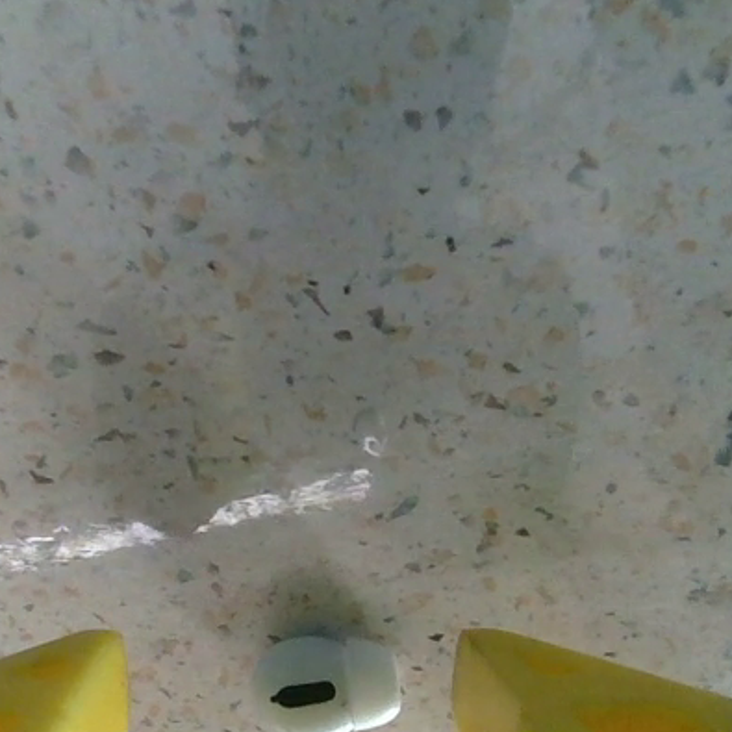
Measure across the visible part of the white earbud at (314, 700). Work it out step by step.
True size ≈ 1.7 cm
Endpoints: (257, 666), (362, 729)
Size in pixels = sqrt((362 - 257)^2 + (729 - 666)^2) = 122 px
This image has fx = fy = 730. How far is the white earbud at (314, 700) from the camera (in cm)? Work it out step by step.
Distance from the camera = focal length * true size / size in pixels = 730 * 1.7 / 122 = 10.2 cm
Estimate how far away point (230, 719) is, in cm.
12.0
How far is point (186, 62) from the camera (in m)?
0.08
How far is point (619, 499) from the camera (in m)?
0.10
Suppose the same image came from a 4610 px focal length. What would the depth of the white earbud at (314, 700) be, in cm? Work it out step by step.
Distance from the camera = focal length * true size / size in pixels = 4610 * 1.7 / 122 = 64.2 cm
